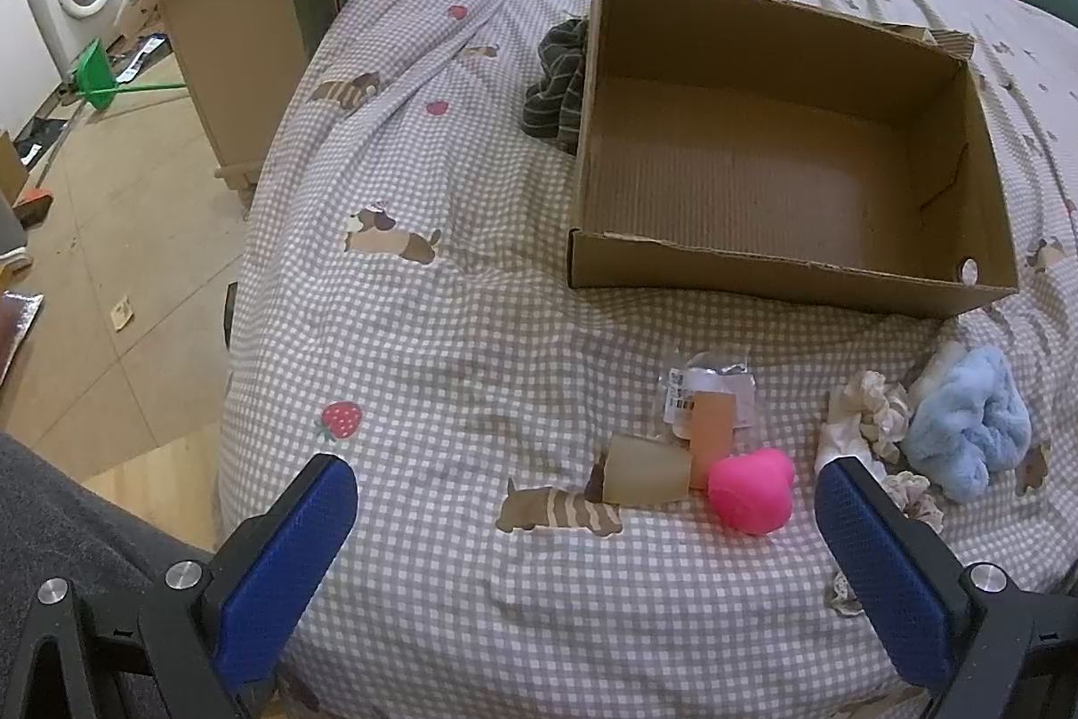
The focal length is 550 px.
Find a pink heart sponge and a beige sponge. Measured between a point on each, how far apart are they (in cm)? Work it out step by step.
Pink heart sponge: at (752, 489), depth ≈ 23.3 cm
Beige sponge: at (645, 472), depth ≈ 26.4 cm
Difference in the image plane ≈ 4.7 cm
Depth difference = 26.4 - 23.3 = 3.1 cm
Straight-line distance = sqrt(difference in the image plane^2 + depth difference^2) = sqrt(4.7^2 + 3.1^2) = 5.6 cm
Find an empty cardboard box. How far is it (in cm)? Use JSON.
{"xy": [778, 236], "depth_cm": 36.8}
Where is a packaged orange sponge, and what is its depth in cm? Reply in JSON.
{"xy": [711, 414], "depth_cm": 27.9}
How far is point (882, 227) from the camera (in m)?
0.374
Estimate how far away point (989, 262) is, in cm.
29.8
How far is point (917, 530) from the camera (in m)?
0.074
